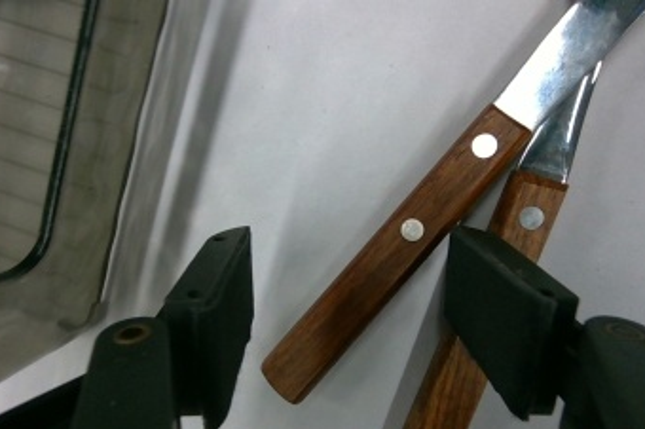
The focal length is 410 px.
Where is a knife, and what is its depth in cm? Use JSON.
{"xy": [583, 37], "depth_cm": 9.7}
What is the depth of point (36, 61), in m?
0.125
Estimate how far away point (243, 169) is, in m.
0.122
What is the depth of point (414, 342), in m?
0.122
